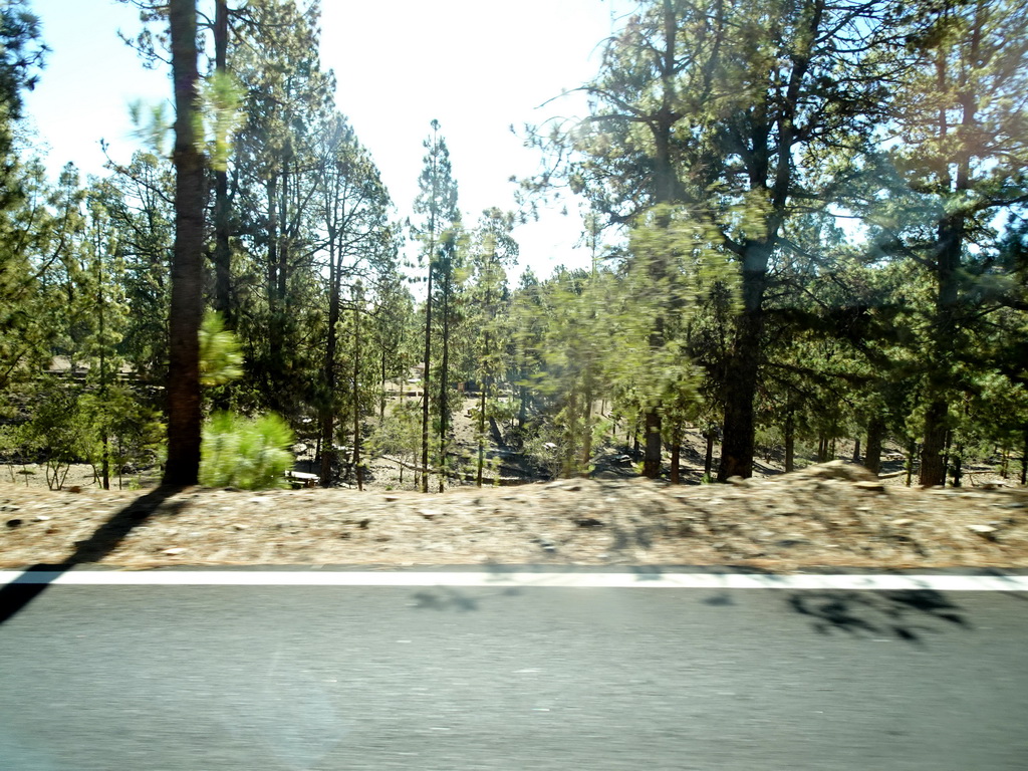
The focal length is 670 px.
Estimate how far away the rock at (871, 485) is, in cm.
531.2
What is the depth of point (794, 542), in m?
4.371
